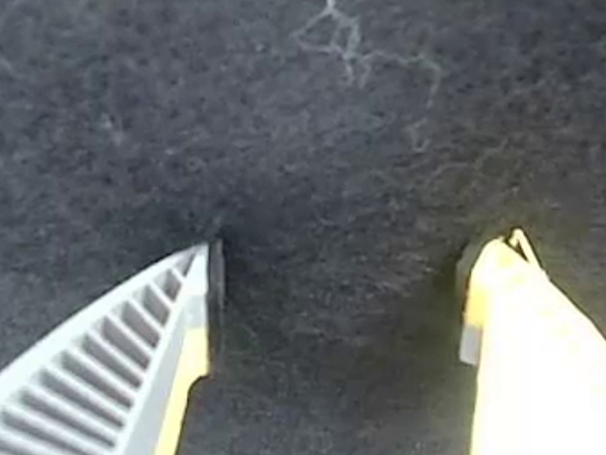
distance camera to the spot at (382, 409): 13.8 cm
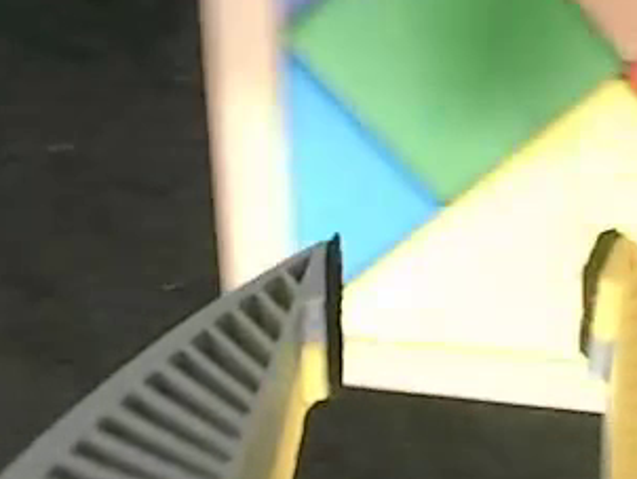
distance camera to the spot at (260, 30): 14.4 cm
